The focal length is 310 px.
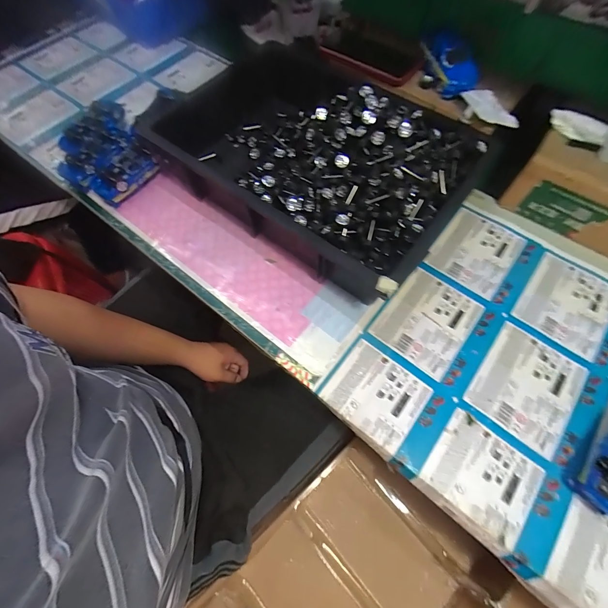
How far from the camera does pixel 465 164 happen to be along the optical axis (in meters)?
0.439

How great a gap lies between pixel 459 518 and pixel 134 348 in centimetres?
49.3

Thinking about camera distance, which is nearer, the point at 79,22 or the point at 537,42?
the point at 537,42

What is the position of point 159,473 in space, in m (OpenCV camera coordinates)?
(-0.143, 0.168, 0.303)

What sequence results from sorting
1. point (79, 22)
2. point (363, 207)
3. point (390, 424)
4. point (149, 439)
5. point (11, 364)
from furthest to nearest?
point (79, 22)
point (363, 207)
point (390, 424)
point (149, 439)
point (11, 364)

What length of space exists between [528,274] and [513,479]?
11.42 inches

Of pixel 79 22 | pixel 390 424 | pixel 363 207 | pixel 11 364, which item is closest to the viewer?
pixel 11 364

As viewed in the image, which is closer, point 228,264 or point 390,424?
point 390,424

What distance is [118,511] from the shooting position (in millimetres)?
238

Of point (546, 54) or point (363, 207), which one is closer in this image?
point (363, 207)

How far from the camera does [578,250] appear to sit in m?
0.490

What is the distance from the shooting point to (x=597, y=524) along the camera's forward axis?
0.332 meters

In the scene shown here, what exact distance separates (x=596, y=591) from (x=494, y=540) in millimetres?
100

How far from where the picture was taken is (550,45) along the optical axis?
489 millimetres

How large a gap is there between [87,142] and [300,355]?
552 mm

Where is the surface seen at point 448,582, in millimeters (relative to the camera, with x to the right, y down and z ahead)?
(258, 496, 545)

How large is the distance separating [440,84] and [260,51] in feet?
1.350

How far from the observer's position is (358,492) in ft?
1.976

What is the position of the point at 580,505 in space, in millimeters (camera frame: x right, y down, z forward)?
(306, 223, 339)

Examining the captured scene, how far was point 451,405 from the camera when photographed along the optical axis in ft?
1.241

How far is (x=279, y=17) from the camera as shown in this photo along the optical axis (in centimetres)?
86.8

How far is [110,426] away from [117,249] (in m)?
1.048

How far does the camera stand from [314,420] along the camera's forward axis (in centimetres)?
48.5
